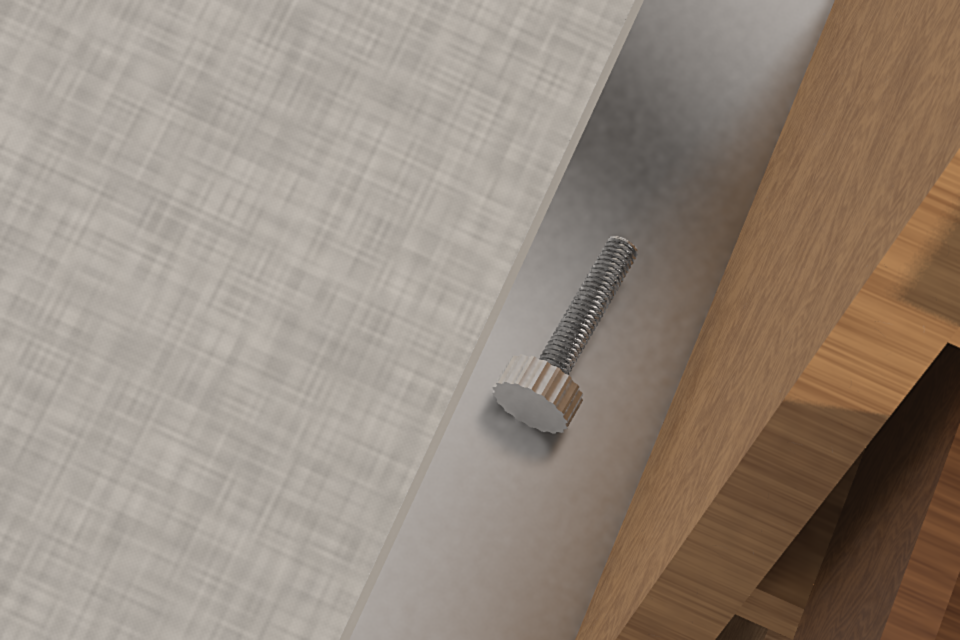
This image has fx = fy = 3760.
excess range of the bolt at (547, 376) relative to the surface at (653, 554) (millimeters) = 110
the surface at (38, 567) depth from viewpoint (millimeters) = 1526
depth of the surface at (129, 118) (millimeters) = 1608
the surface at (392, 306) range from camera (millimeters) = 1597
larger camera distance the surface at (885, 263) or the surface at (664, 429) = surface at (664, 429)
the surface at (664, 429) to the bolt at (547, 376) straight line (millimeters) = 30
the surface at (138, 0) depth from viewpoint (millimeters) = 1630
